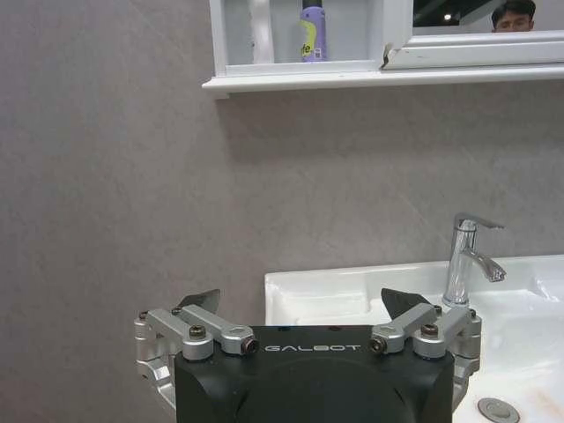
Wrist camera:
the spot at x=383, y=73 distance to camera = 558 mm
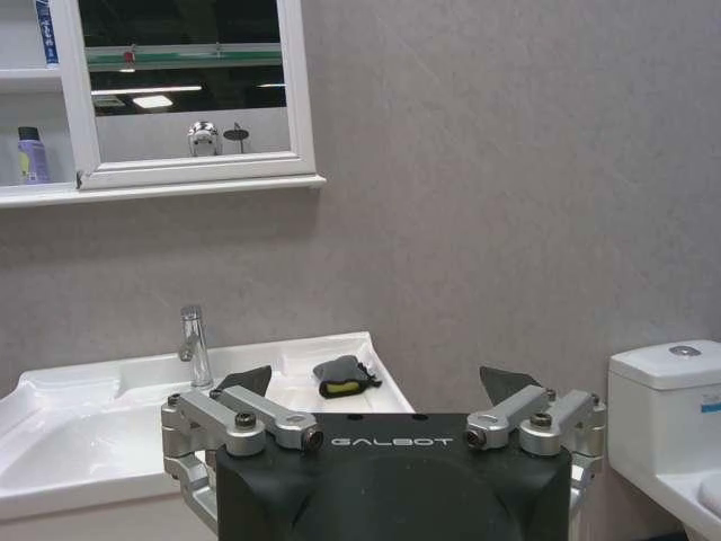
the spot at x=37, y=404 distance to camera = 934 mm
